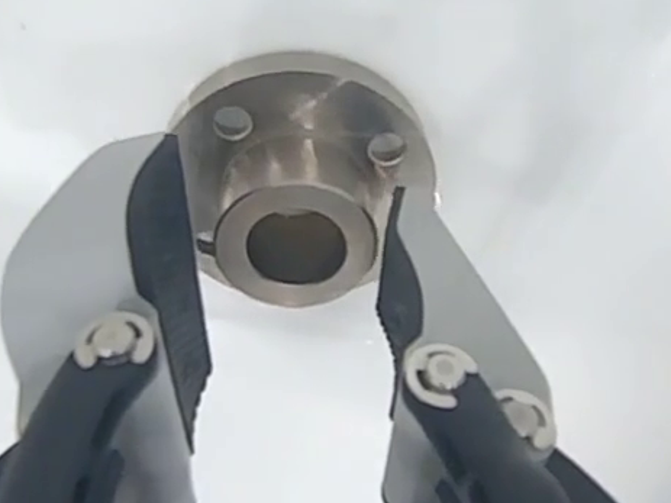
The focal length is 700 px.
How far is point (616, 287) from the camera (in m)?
0.162
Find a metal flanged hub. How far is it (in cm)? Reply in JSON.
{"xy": [299, 148], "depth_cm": 13.2}
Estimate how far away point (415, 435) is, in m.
0.087
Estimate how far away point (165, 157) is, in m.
0.125
